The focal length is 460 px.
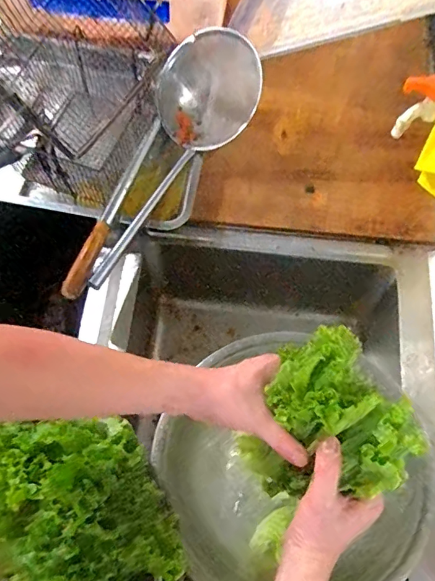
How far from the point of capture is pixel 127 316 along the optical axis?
71.9 centimetres

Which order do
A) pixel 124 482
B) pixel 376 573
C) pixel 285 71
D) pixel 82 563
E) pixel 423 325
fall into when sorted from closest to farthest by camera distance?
pixel 82 563 < pixel 124 482 < pixel 376 573 < pixel 423 325 < pixel 285 71

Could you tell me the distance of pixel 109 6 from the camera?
0.770 m

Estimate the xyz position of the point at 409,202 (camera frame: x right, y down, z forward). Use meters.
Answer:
(0.309, -0.135, 0.758)

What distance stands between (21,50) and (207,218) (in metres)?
0.384

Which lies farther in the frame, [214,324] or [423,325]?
[214,324]

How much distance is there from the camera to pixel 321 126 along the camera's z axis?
817 millimetres

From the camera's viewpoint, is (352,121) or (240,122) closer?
(240,122)

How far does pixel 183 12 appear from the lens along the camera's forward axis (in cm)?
77.3

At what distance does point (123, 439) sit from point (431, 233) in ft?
1.877

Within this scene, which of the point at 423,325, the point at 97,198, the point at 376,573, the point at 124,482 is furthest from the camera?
the point at 97,198

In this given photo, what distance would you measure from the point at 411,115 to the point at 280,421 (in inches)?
18.50

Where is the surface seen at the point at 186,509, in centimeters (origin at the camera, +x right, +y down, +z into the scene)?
(-4.0, 28.7, 57.2)

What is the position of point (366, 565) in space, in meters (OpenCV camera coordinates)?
(0.188, 0.345, 0.536)

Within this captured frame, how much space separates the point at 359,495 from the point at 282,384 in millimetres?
128

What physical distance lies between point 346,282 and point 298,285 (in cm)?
8.9

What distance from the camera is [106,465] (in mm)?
427

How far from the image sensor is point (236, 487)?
1.921ft

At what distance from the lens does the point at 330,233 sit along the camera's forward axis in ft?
2.475

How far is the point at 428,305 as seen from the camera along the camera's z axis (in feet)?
2.349

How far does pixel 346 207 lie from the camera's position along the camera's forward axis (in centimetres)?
76.5

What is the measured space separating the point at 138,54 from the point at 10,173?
0.270 metres
